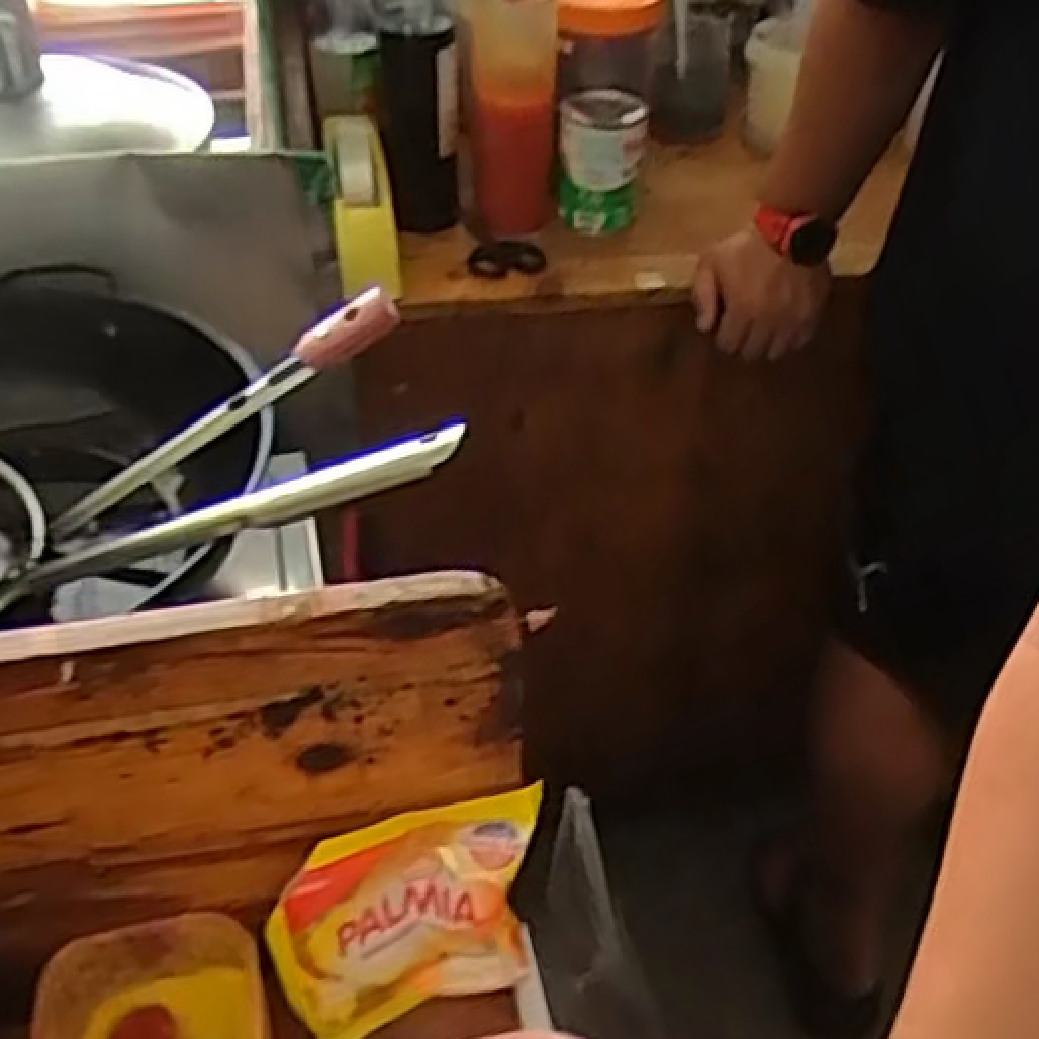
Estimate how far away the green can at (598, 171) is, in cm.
107.5
